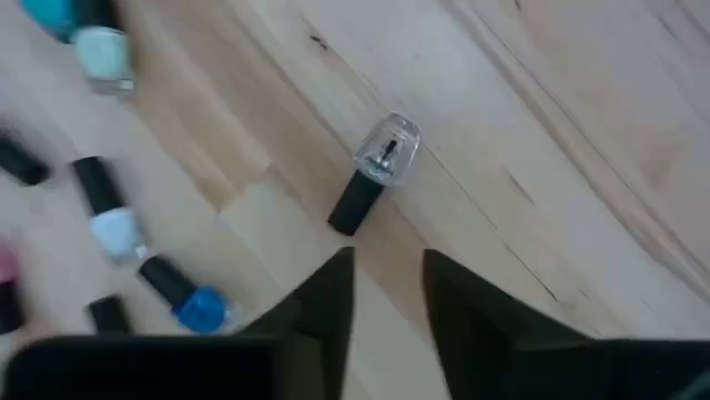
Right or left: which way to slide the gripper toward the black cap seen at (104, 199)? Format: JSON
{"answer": "left"}
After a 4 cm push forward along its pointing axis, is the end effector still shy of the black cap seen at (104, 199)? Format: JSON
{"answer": true}
